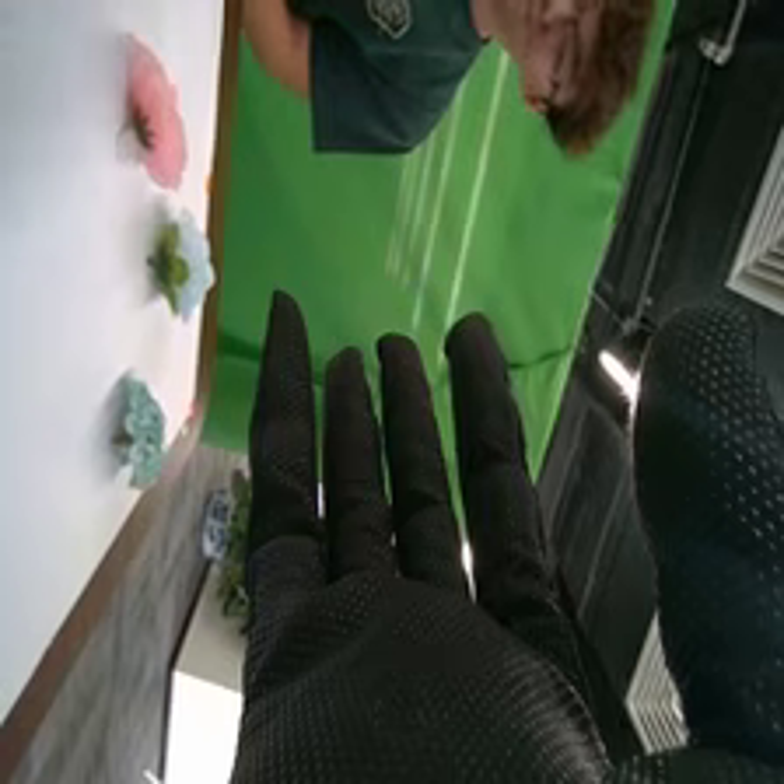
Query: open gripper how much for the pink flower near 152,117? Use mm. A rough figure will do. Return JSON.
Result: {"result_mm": 26}
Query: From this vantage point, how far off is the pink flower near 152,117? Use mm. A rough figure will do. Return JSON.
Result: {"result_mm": 238}
